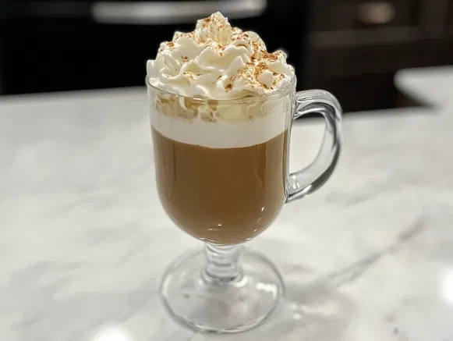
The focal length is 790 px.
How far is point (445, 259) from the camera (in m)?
0.469
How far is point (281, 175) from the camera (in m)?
0.428
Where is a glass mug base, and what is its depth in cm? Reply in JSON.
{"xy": [221, 296], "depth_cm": 44.7}
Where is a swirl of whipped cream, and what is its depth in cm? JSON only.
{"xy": [218, 62], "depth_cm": 40.0}
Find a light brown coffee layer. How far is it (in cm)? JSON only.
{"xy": [221, 186], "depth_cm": 40.5}
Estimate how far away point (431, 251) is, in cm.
47.5
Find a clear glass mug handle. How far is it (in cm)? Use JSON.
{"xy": [327, 147], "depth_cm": 45.8}
